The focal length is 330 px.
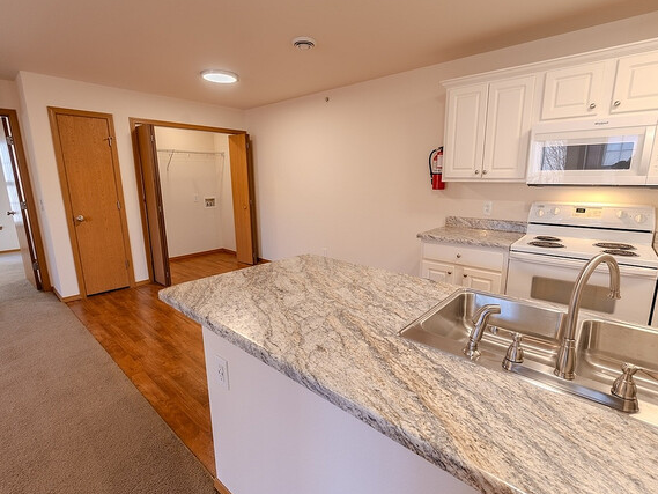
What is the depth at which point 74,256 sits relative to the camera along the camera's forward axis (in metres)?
3.79

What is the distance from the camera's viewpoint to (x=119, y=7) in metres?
2.04

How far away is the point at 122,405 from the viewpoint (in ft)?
6.91

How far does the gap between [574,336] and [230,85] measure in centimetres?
394

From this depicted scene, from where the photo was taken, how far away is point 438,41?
2.50 meters

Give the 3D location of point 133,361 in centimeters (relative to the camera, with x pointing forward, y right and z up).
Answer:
(261, -153, -90)

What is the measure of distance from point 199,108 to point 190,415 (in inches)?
158

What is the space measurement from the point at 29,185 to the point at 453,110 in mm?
4573

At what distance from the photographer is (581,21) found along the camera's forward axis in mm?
2176

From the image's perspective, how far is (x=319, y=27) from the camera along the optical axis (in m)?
2.30

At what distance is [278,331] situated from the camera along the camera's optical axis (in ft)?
3.31

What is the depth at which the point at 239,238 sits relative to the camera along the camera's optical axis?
543 centimetres

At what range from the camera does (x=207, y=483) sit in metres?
1.58

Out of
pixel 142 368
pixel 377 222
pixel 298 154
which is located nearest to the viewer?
pixel 142 368

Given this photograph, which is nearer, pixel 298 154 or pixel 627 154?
pixel 627 154

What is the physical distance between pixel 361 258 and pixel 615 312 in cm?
242

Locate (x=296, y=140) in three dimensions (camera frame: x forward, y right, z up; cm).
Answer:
(442, -43, 144)

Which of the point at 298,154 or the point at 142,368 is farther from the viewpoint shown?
the point at 298,154

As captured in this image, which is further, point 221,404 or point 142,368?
point 142,368

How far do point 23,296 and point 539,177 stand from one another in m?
5.55

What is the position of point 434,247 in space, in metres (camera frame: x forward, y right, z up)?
(2.70, 0.89, 0.00)

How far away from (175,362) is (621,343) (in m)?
2.71

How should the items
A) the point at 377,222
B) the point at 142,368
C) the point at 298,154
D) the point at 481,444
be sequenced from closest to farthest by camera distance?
the point at 481,444
the point at 142,368
the point at 377,222
the point at 298,154
